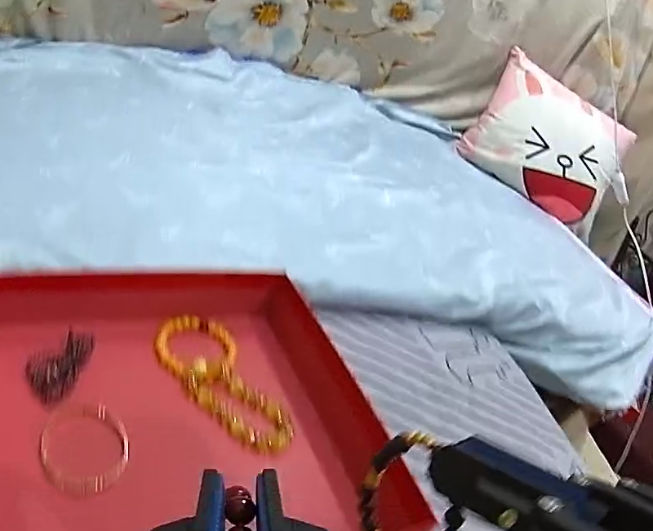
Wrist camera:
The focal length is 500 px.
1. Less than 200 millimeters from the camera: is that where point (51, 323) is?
Nope.
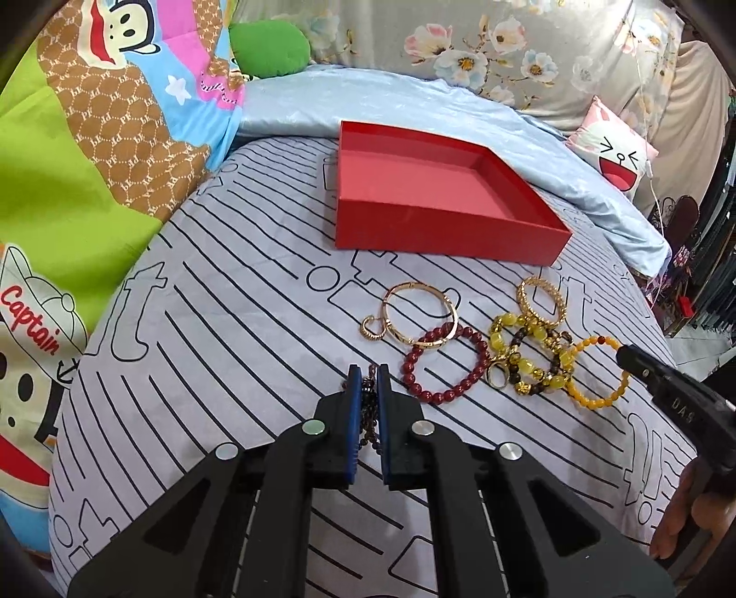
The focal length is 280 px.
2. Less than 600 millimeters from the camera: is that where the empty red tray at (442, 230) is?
Yep.
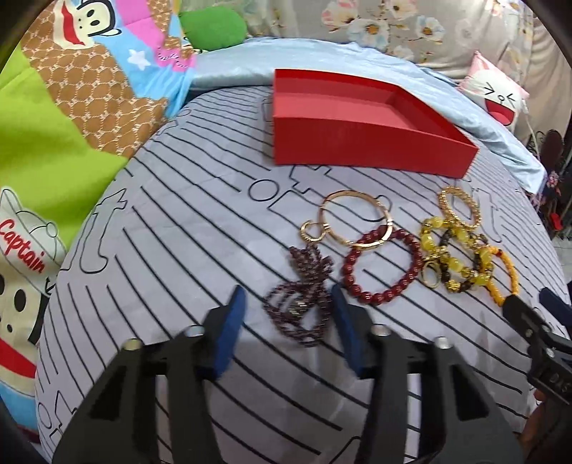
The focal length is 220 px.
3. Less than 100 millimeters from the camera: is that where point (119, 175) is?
Nope.
